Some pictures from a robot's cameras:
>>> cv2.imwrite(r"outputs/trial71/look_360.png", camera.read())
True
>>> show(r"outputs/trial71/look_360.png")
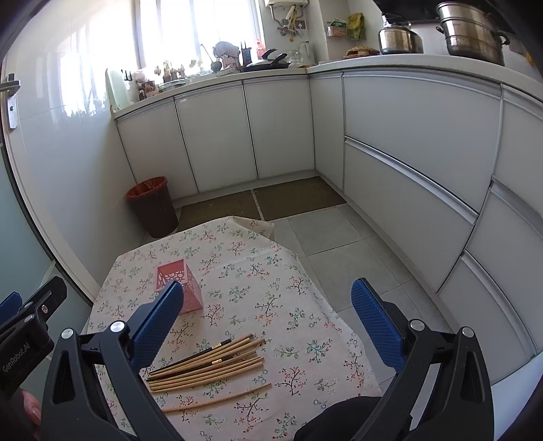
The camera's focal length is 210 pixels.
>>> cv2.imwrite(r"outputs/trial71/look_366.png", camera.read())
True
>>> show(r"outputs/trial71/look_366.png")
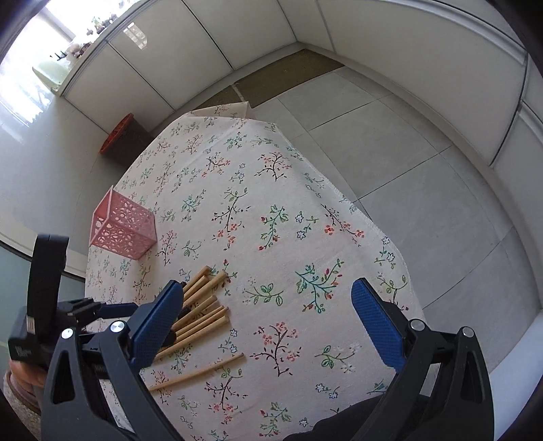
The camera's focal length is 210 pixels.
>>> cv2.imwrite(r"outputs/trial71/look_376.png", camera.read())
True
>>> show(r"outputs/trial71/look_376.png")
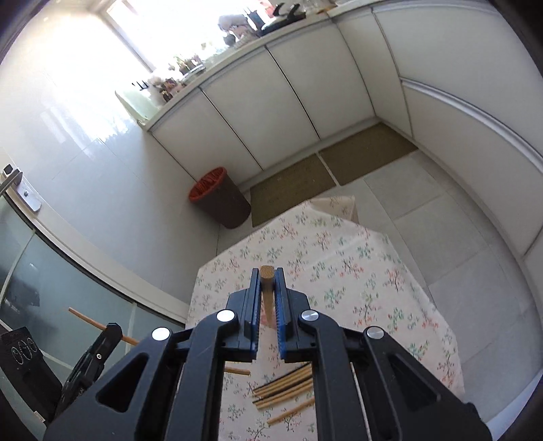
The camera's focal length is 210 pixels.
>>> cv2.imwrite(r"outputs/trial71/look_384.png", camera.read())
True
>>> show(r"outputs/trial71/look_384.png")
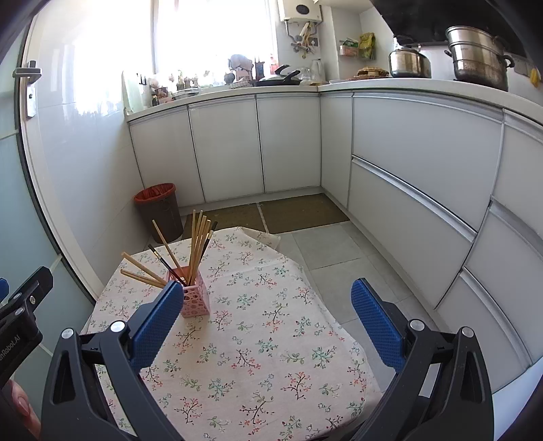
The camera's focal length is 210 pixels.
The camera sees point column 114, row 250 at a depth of 0.793 m.
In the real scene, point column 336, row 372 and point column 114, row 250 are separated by 0.997 m, point to point.
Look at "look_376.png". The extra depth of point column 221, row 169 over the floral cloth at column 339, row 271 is 0.685 m.
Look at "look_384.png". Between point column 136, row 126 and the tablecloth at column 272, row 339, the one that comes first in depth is the tablecloth at column 272, row 339.
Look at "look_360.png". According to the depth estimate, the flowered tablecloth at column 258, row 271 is 0.505 m from the camera.
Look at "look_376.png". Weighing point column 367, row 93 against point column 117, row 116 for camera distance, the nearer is point column 117, row 116.
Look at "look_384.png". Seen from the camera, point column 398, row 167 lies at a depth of 0.643 m.
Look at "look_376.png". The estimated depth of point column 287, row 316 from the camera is 0.078 m.
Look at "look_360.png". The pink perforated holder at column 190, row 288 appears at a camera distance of 0.393 m.
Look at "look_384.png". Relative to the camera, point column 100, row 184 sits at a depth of 0.718 m.
